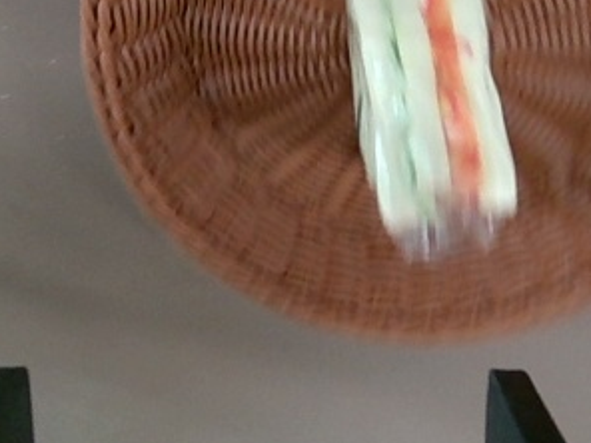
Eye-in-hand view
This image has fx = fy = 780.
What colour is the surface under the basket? The surface is grey.
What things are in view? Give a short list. A woven basket, a wrapped sandwich-like item, gripper tips
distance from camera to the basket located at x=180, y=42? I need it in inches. 14.7 inches
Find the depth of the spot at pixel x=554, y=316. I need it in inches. 14.9 inches
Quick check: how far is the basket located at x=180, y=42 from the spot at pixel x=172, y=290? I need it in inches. 6.2 inches
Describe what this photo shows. A round woven basket sits on a plain surface, with what looks like a layered sandwich in clear wrapping inside it. The image is somewhat blurry, and the dark tips of a gripper show at the bottom corners.
